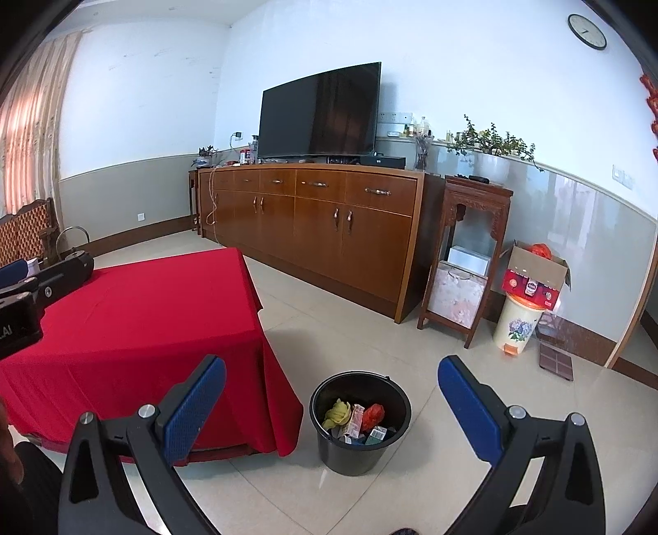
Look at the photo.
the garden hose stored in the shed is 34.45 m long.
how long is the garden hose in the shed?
the garden hose is 34.45 m long.
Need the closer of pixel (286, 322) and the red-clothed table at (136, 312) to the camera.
The red-clothed table at (136, 312) is in front.
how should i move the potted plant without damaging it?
hold the pot firmly from the sides and keep it upright so the trailing leaves don't get snagged.
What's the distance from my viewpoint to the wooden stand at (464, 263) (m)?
The camera is 1.19 meters from the wooden stand at (464, 263).
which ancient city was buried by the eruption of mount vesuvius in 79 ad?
pompeii
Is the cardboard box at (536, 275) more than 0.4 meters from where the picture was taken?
yes
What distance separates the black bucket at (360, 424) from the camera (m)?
0.61 meters, roughly.
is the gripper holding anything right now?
no, the blue-padded jaws are open and empty.
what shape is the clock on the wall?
the clock is round.
